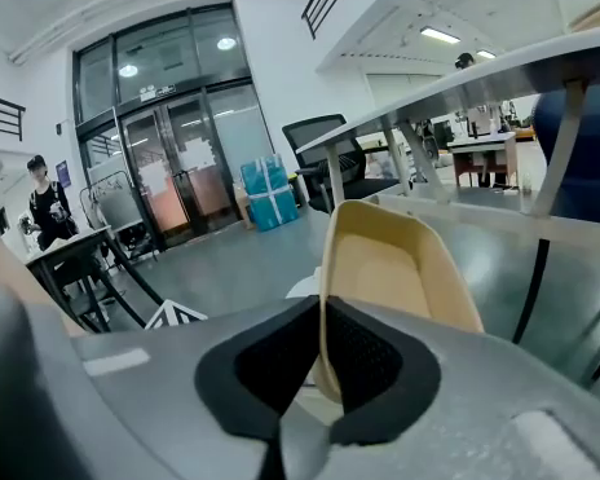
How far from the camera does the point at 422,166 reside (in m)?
0.502

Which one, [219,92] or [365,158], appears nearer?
[365,158]

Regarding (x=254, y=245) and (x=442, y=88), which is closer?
(x=442, y=88)

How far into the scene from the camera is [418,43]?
2202mm

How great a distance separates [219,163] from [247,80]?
1598 millimetres

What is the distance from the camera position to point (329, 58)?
2.368m

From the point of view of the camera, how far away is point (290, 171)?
10.570ft

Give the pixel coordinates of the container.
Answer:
(391,273)

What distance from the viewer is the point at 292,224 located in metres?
2.481

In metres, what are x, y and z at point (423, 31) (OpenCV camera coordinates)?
(1.760, -2.983, 1.502)

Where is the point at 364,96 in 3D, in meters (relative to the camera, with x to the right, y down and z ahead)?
(1.235, -2.823, 3.080)

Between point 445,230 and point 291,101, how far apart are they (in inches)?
121.88

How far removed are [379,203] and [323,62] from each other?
3273 mm

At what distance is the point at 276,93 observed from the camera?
2.715 metres

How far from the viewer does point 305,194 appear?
3.204 meters

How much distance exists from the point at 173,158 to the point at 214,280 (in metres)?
2.505

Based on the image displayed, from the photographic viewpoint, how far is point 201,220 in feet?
10.990

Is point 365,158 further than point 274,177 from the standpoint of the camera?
No
